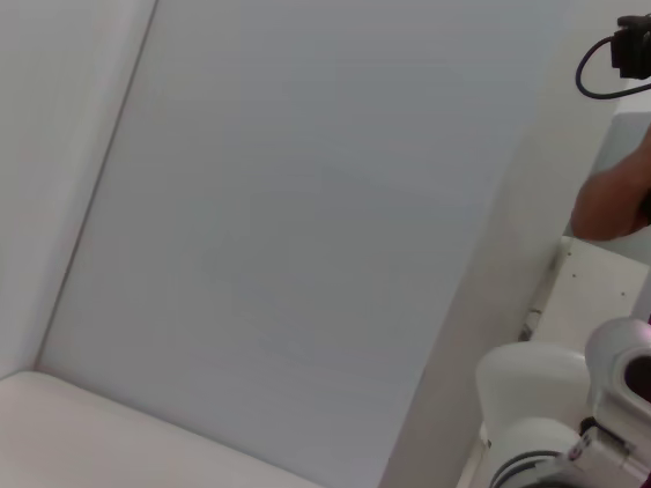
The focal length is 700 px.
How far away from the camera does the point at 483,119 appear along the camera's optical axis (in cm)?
67.5

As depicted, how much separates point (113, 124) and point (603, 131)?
1156 millimetres

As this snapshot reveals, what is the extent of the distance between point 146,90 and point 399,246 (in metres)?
0.297

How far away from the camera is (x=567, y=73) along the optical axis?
1508 millimetres

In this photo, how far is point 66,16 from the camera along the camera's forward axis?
0.562 meters

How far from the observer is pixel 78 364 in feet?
2.435

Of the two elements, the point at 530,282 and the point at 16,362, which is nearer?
the point at 16,362

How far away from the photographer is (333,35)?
2.240 feet

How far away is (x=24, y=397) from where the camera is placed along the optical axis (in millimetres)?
670

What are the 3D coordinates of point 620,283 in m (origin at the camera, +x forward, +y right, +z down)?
(1.588, 0.651, 0.089)

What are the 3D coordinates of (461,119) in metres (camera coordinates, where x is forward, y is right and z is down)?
(0.678, 0.129, -0.118)

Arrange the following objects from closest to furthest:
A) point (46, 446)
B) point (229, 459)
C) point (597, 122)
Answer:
point (46, 446)
point (229, 459)
point (597, 122)

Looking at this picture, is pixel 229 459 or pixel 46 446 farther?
pixel 229 459

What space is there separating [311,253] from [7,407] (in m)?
0.317

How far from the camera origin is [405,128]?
68.4cm

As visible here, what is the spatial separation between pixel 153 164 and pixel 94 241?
0.102m

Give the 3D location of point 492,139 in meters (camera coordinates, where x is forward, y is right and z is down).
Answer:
(0.677, 0.157, -0.099)

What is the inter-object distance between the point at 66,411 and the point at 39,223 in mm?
183

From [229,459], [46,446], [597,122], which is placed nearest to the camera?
[46,446]

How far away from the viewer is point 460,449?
162.8cm

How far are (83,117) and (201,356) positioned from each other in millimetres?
265

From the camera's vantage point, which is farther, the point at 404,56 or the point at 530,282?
the point at 530,282

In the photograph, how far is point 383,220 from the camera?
0.695 metres
